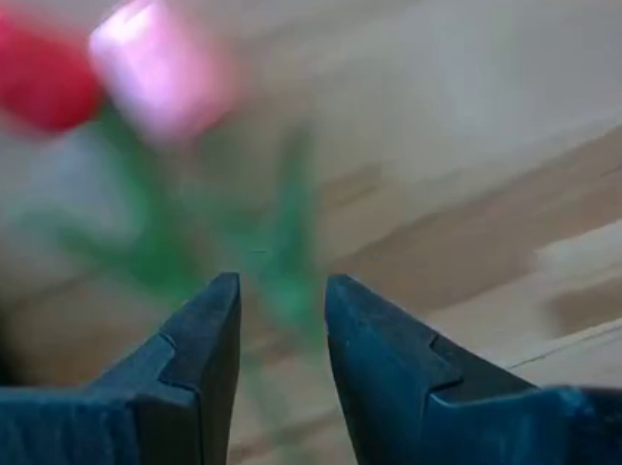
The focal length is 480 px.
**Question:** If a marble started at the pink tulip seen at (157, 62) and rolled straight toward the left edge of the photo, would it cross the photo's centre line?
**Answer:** no

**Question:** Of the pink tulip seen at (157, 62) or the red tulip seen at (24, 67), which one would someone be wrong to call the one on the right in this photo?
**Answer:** the red tulip

